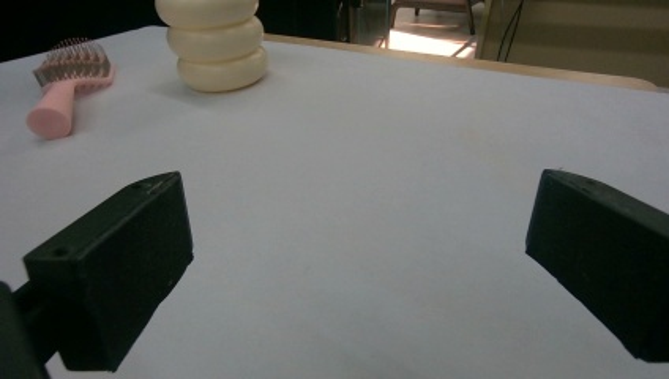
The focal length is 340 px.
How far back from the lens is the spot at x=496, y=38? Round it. approximately 138 cm
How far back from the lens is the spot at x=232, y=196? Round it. approximately 23 cm
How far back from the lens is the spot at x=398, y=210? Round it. approximately 21 cm
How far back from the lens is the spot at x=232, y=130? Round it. approximately 31 cm
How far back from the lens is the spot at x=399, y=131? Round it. approximately 29 cm
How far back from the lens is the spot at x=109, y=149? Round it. approximately 29 cm
